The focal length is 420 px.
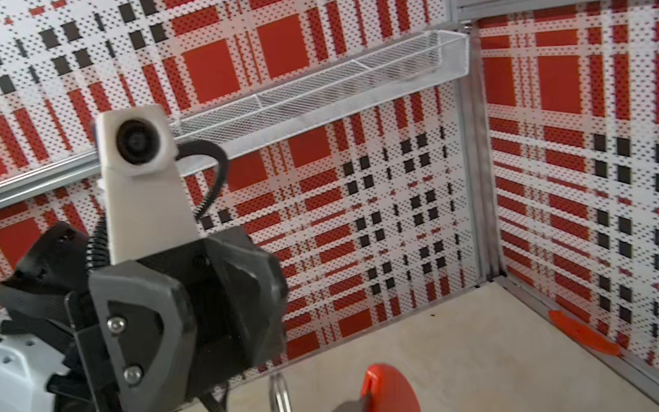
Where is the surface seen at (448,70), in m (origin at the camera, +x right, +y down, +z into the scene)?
(0.170, -0.184, 0.636)

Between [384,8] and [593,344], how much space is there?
568 mm

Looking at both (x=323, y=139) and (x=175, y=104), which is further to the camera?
(x=323, y=139)

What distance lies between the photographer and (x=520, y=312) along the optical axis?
72.1 centimetres

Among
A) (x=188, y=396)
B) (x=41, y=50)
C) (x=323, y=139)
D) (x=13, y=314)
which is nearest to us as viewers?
(x=188, y=396)

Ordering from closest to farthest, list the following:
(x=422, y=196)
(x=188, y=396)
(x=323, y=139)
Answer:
(x=188, y=396), (x=323, y=139), (x=422, y=196)

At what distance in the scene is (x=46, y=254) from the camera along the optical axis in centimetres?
24.1

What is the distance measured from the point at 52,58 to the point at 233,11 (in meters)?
0.263

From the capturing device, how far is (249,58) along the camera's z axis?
634mm

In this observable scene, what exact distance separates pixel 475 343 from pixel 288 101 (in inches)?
18.09

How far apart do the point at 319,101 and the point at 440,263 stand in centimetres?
40.2

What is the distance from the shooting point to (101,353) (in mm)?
181

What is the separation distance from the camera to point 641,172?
52.8 centimetres

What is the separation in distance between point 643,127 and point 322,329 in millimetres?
568

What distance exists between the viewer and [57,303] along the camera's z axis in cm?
23.4

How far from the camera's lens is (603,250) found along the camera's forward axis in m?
0.621

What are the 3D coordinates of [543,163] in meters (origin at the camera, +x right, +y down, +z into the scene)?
(0.319, -0.058, 0.667)

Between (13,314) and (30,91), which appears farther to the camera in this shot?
(30,91)

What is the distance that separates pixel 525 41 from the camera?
0.616 m

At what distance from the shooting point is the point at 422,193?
791 millimetres

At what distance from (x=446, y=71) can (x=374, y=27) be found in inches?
5.36

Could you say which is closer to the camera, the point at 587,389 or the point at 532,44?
the point at 587,389

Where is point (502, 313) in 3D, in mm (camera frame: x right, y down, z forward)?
(287, 171, 726)
